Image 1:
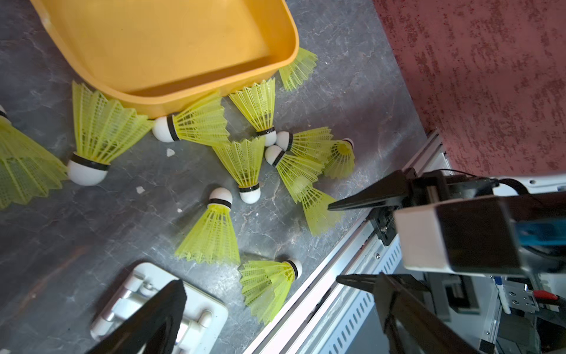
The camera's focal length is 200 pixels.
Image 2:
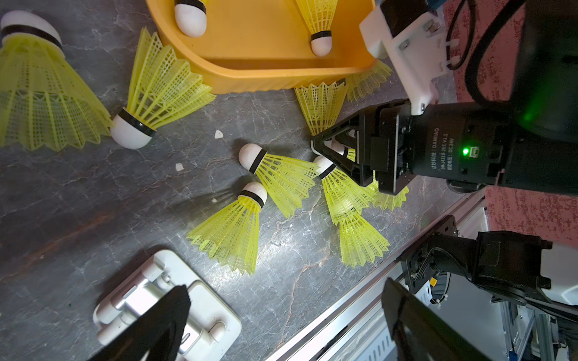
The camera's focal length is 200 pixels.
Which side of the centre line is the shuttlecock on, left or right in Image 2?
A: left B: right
A
